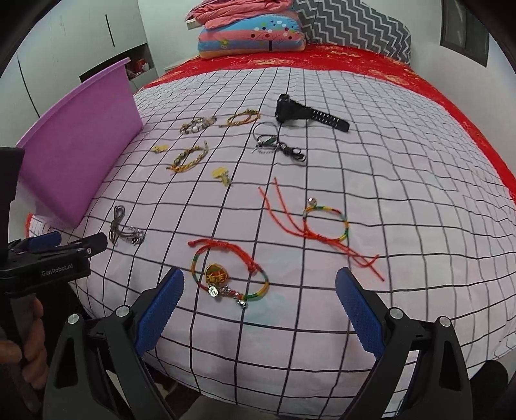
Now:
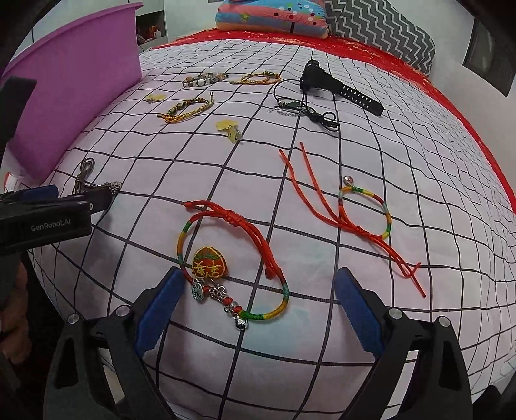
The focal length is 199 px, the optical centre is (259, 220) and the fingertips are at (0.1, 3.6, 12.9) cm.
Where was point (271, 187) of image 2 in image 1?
[253, 216]
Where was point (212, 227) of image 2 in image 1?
[214, 252]
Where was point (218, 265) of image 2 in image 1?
[222, 274]
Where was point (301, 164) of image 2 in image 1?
[275, 196]
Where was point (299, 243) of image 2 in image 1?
[275, 251]
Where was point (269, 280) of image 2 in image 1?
[256, 276]
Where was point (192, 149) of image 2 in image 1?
[197, 195]
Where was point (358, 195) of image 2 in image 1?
[319, 211]
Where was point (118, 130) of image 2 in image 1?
[136, 180]
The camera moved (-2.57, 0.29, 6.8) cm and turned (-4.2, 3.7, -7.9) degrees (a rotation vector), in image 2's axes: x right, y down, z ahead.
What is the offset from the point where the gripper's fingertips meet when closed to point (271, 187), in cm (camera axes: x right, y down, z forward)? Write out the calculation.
Match in image 1: (253, 216)
Lens distortion: small
Without the rotation = (253, 216) rotated by (4.2, -3.7, 7.9) degrees = (242, 200)
Shift in x = 242 - 271 = -29 px
Pixels from centre = 242 - 259 = -17 px
Depth = (focal length × move right - pixels from centre × move ahead) / shift = (199 × (-2.57) - (-17) × 6.8) / (-29) = (-511.43 - (-115.6)) / (-29) = -395.83 / (-29) = 13.6 cm
Right of the camera = (x - centre x) × depth / focal length = (271 - 259) × 13.6 / 199 = 0.8 cm
Down from the camera = (y - centre y) × depth / focal length = (187 - 220) × 13.6 / 199 = -2.3 cm
Offset = (right, down, depth) - fingertips = (0.8, -2.3, 13.6) - (0.1, 3.6, 12.9) = (0.7, -5.9, 0.7) cm
Would the fingertips close on that exact spot? no
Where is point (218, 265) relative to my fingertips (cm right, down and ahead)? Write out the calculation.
Match in image 1: (222, 274)
Lens distortion: too large to triangulate
Estimated depth ≈ 10.7 cm
Right of the camera = (x - centre x) × depth / focal length = (218 - 259) × 10.7 / 199 = -2.2 cm
Down from the camera = (y - centre y) × depth / focal length = (265 - 220) × 10.7 / 199 = 2.4 cm
Offset = (right, down, depth) - fingertips = (-2.2, 2.4, 10.7) - (0.1, 3.6, 12.9) = (-2.3, -1.2, -2.2) cm
Would the fingertips close on that exact spot? maybe
